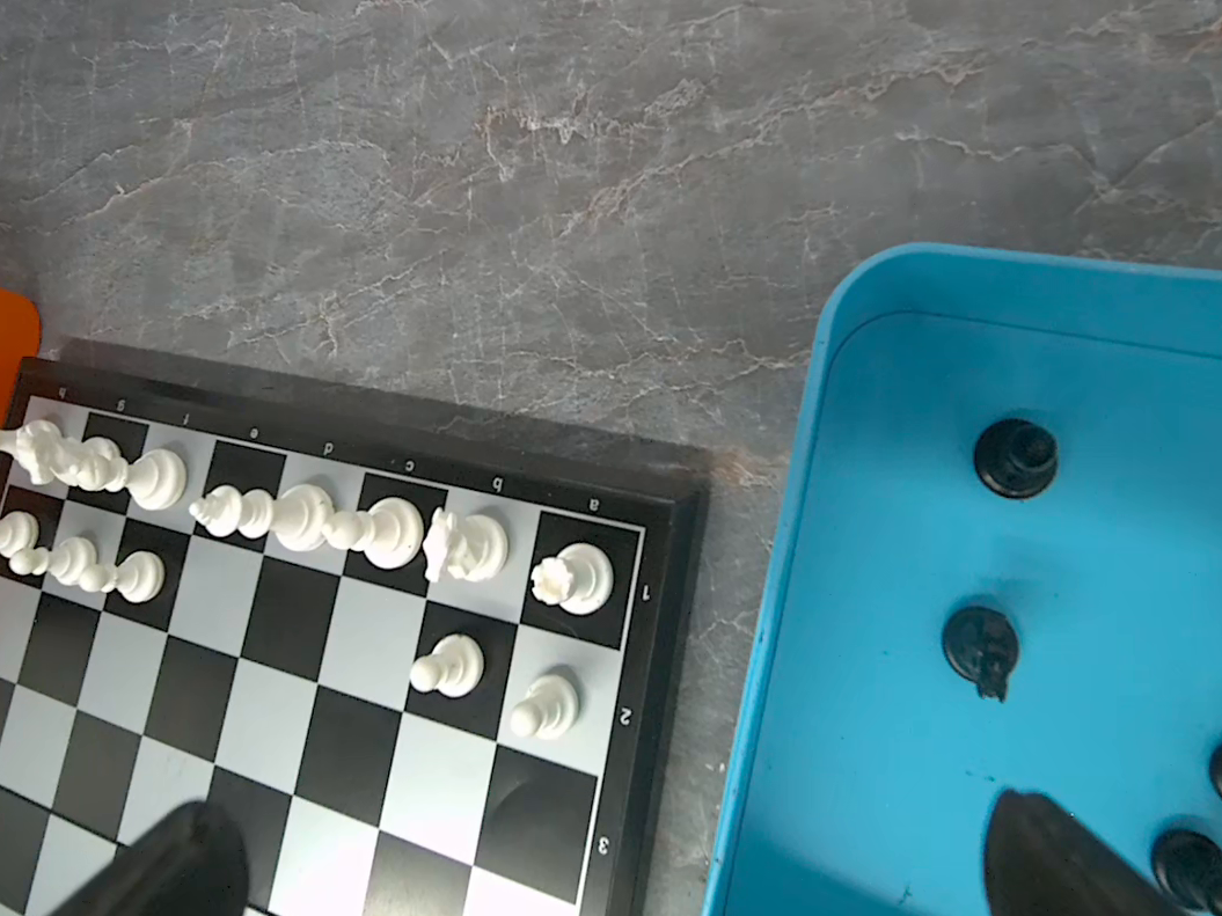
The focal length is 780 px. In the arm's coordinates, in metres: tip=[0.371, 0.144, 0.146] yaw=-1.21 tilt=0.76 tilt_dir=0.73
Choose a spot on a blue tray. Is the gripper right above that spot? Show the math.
Blue tray: at (848, 543)
Going straight down, the gripper lands at: (754, 693)
Offset right in the image ≈ 0.028 m
Offset up in the image ≈ 0.038 m
Image right, in the arm's axes = (cos(yaw), sin(yaw)) = (cos(-1.21), sin(-1.21)) = (0.353, -0.936)
Image up, in the arm's axes = (-sin(yaw), cos(yaw)) = (0.936, 0.353)
Move = offset right * image right + offset up * image up = 0.028 * (0.353, -0.936) + 0.038 * (0.936, 0.353) = (0.045, -0.013) m
New position = tip + move = (0.371, 0.144) + (0.045, -0.013) = (0.416, 0.131) m
Length of the move = sqrt(0.045^2 + (-0.013)^2) = 0.047 m
Lined up (within 0.02 m)? 0.047 >= 0.02, so no
